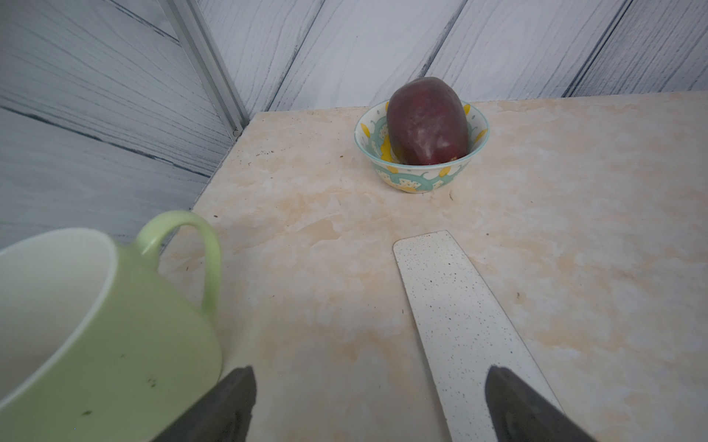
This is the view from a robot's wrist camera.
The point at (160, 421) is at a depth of 117 millimetres.
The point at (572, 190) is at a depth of 232 millimetres.
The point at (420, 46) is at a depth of 323 millimetres.
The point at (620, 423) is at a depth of 133 millimetres.
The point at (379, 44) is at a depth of 326 millimetres.
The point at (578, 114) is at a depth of 305 millimetres.
